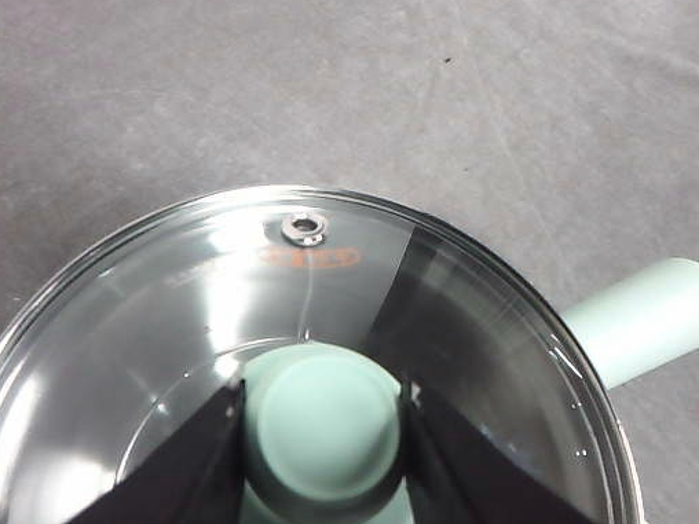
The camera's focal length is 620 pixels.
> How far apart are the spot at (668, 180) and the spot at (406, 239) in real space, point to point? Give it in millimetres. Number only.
291
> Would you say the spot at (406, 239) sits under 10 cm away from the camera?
Nope.
